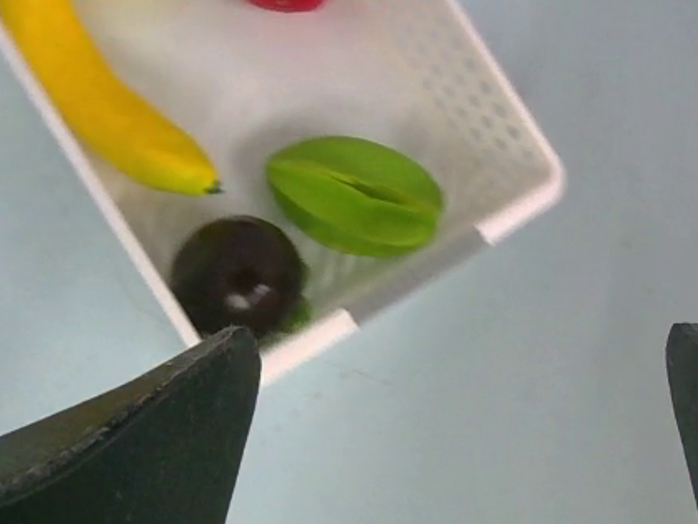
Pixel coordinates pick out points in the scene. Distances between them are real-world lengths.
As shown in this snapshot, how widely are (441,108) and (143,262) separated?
0.679 ft

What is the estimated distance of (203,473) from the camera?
125mm

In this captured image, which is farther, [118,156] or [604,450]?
[604,450]

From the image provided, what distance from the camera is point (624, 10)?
1.702ft

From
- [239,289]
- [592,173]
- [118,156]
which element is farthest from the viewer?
[592,173]

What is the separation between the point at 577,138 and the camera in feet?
1.570

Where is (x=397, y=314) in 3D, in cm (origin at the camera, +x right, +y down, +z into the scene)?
(2.9, 3.0, 41.5)

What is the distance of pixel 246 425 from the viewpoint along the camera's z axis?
14.9cm

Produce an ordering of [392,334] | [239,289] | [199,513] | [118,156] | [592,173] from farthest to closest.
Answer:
[592,173], [392,334], [118,156], [239,289], [199,513]

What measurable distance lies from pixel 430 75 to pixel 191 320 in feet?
0.652

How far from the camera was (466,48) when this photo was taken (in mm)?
384

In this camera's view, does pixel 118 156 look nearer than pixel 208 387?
No

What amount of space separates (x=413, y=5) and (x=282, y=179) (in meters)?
0.127

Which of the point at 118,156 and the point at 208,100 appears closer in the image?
the point at 118,156

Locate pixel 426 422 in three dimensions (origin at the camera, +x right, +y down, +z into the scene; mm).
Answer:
(45, 90, 403)

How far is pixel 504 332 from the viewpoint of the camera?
16.86 inches

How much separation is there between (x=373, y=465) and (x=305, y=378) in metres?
0.060

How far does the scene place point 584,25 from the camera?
505 mm

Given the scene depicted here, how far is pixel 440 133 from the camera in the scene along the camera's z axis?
0.438 m

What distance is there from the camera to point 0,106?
39.5cm

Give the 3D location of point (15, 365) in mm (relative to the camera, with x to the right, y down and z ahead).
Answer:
(-154, 49, 366)

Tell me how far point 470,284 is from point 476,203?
0.051 meters
